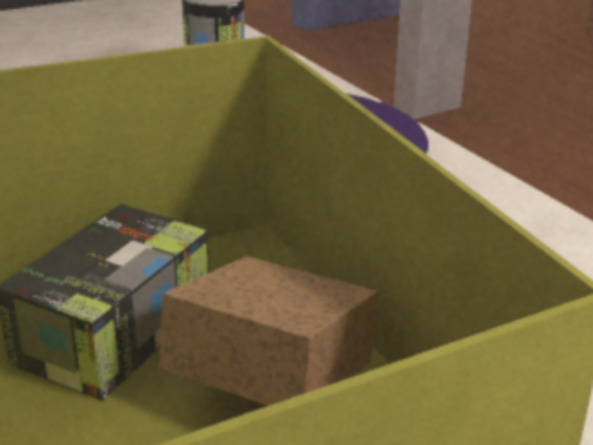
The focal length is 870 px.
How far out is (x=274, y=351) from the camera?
0.496 m

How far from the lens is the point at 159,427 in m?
0.549

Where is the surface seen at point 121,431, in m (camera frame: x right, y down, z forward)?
(-0.104, 0.125, 0.547)

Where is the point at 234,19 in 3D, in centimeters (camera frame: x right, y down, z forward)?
(-6.5, -21.8, 93.1)

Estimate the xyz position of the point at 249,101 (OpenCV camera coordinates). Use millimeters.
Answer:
(-36, -96, 689)

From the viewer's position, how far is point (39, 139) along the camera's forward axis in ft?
2.074

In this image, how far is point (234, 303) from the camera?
0.519 m

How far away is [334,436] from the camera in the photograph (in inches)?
13.39

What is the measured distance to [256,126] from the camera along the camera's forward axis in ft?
2.307

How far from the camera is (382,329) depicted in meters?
0.594

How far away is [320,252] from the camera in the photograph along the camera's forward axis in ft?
2.175

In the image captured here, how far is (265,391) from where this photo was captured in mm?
505
